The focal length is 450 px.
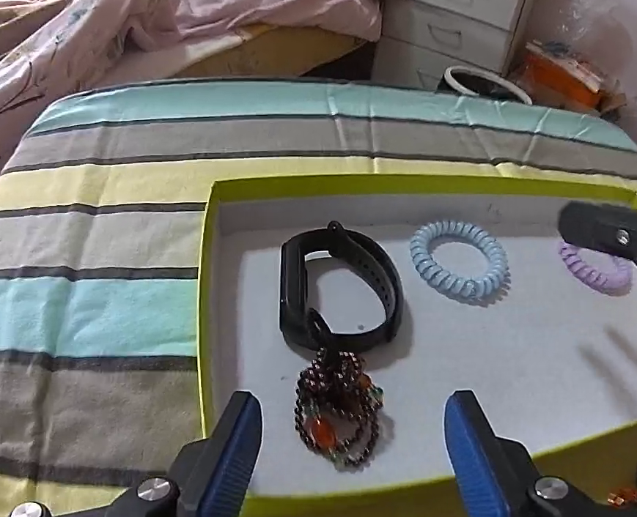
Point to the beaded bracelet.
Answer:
(335, 417)

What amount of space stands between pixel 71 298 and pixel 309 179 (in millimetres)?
131

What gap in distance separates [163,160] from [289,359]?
168 millimetres

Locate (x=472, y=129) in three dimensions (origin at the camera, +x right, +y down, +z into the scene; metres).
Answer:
(0.124, -0.107, 0.345)

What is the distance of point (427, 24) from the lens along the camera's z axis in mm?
1135

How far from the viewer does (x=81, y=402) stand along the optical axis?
0.514 feet

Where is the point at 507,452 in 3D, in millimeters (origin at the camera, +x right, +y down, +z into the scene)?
(39, 41, 83)

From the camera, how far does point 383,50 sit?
1251 mm

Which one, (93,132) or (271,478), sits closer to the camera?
(271,478)

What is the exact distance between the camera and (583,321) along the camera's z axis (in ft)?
0.684

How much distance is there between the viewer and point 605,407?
0.173 m

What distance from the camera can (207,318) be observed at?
6.70 inches

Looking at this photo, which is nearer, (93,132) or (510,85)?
(93,132)

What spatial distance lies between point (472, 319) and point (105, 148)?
259mm

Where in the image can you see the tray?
[208,328]

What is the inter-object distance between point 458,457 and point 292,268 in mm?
114

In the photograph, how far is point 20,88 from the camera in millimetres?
449

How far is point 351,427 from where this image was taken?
0.156 meters

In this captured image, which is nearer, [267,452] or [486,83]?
[267,452]
